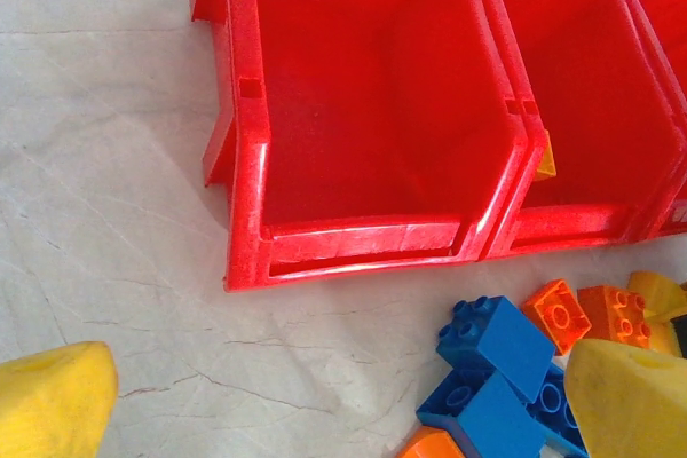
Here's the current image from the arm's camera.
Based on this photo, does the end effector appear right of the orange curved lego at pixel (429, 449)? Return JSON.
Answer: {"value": false}
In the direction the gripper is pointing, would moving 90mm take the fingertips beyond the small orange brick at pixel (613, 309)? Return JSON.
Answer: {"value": false}
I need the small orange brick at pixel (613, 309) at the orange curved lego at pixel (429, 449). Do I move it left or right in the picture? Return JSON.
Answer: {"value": "left"}
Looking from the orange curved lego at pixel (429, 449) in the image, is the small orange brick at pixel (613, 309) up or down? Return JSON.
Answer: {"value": "up"}
